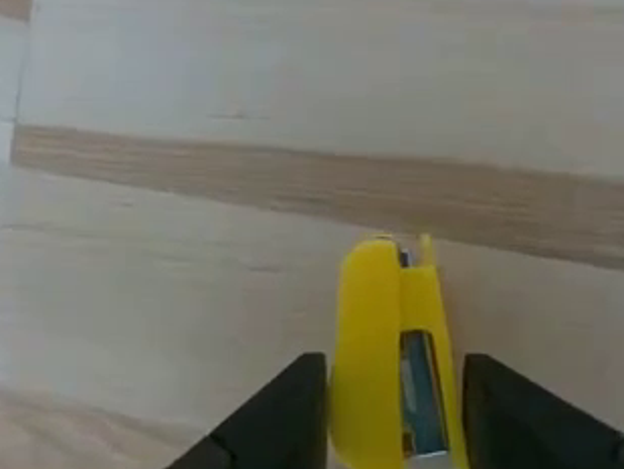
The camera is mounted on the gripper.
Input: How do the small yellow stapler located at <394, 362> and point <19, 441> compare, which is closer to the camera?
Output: The small yellow stapler located at <394, 362>, I think.
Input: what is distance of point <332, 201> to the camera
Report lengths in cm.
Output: Roughly 12.2 centimeters from the viewpoint.
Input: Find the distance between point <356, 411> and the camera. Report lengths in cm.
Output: I'd estimate 10.2 centimeters.
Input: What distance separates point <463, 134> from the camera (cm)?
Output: 11.7 centimeters from the camera.
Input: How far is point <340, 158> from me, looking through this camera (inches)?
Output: Looks like 4.8 inches.
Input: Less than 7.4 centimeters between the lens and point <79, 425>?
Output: no
